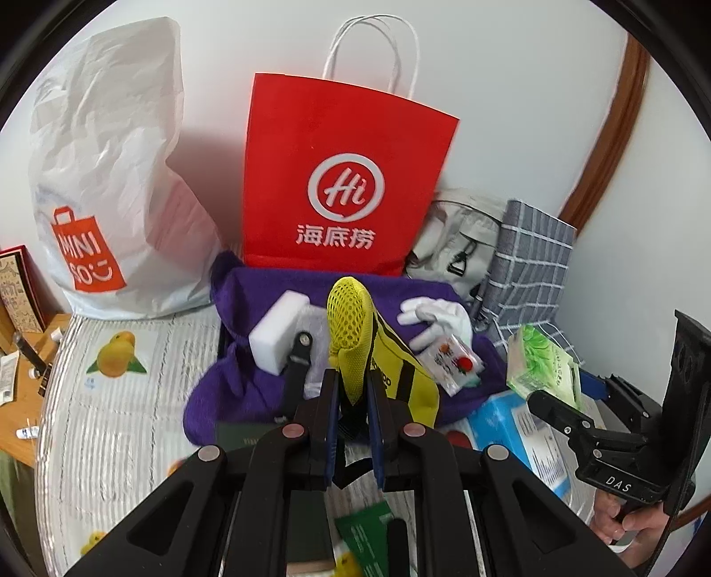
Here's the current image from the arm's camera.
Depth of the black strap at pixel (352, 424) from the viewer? 11.5cm
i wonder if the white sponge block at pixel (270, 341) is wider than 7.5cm no
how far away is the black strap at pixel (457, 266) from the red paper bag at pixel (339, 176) 23.8cm
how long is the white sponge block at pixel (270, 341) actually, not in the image 8.9cm
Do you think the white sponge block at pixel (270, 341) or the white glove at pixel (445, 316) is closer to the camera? the white sponge block
